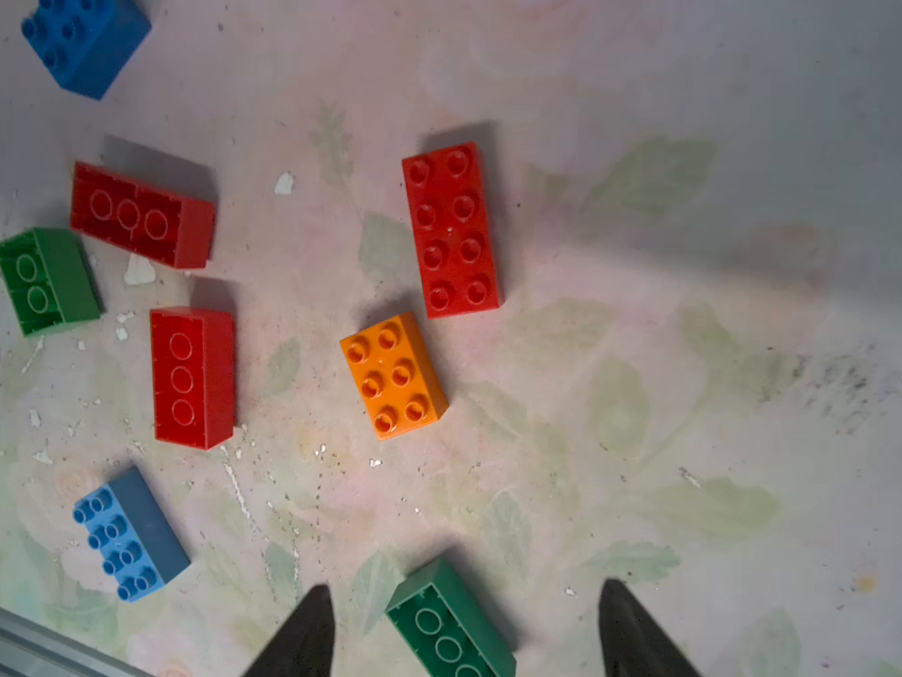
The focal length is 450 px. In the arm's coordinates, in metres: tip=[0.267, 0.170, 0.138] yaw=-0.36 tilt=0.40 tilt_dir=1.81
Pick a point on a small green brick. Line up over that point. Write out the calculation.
Small green brick: pixel (450, 634)
Where the gripper would land: (518, 417)
Error right in the image ≈ -0.027 m
Error up in the image ≈ -0.096 m
Image right, in the arm's axes = (cos(yaw), sin(yaw)) = (cos(-0.36), sin(-0.36)) = (0.936, -0.352)
Image up, in the arm's axes = (-sin(yaw), cos(yaw)) = (0.352, 0.936)
Move = error right × image right + error up × image up = -0.027 × (0.936, -0.352) + (-0.096) × (0.352, 0.936) = (-0.059, -0.080) m
Goal = tip + move = (0.267, 0.170) + (-0.059, -0.080) = (0.208, 0.090) m
Length of the move = √((-0.059)² + (-0.080)²) = 0.099 m
Lined up to begin with (within 0.02 m)? 0.099 ≥ 0.02, so no
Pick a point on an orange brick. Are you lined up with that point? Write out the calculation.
Orange brick: pixel (388, 357)
Where the gripper would land: (518, 417)
Error right in the image ≈ -0.057 m
Error up in the image ≈ 0.028 m
Image right, in the arm's axes = (cos(yaw), sin(yaw)) = (cos(-0.36), sin(-0.36)) = (0.936, -0.352)
Image up, in the arm's axes = (-sin(yaw), cos(yaw)) = (0.352, 0.936)
Move = error right × image right + error up × image up = -0.057 × (0.936, -0.352) + 0.028 × (0.352, 0.936) = (-0.043, 0.046) m
Goal = tip + move = (0.267, 0.170) + (-0.043, 0.046) = (0.224, 0.216) m
Length of the move = √((-0.043)² + 0.046²) = 0.063 m
Lined up (within 0.02 m)? 0.063 ≥ 0.02, so no
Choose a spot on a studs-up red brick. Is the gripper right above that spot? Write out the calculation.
Studs-up red brick: pixel (441, 175)
Where the gripper would land: (518, 417)
Error right in the image ≈ -0.033 m
Error up in the image ≈ 0.101 m
Image right, in the arm's axes = (cos(yaw), sin(yaw)) = (cos(-0.36), sin(-0.36)) = (0.936, -0.352)
Image up, in the arm's axes = (-sin(yaw), cos(yaw)) = (0.352, 0.936)
Move = error right × image right + error up × image up = -0.033 × (0.936, -0.352) + 0.101 × (0.352, 0.936) = (0.005, 0.106) m
Goal = tip + move = (0.267, 0.170) + (0.005, 0.106) = (0.272, 0.276) m
Length of the move = √(0.005² + 0.106²) = 0.106 m
Lined up (within 0.02 m)? 0.106 ≥ 0.02, so no
